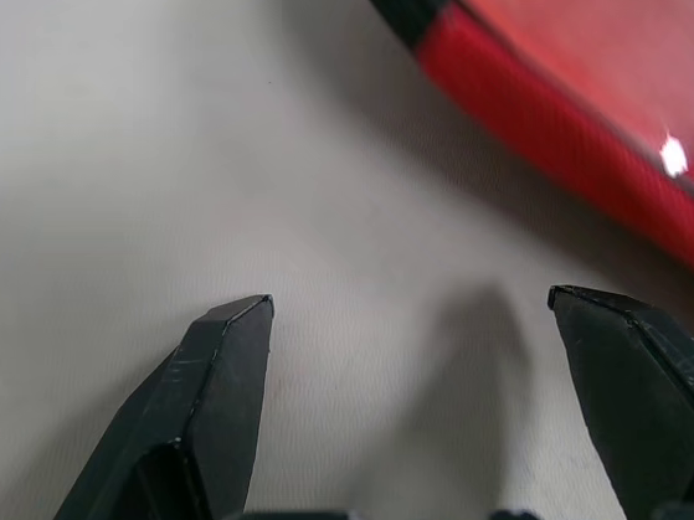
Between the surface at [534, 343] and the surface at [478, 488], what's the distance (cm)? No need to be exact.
Around 4 cm.
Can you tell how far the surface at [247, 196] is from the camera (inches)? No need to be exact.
The depth is 5 in.
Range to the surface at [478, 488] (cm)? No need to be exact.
It's roughly 10 cm from the lens.
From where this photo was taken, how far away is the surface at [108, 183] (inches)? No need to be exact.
I'd estimate 5 in.
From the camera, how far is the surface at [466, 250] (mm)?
121 mm.
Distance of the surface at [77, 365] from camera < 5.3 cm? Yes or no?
No
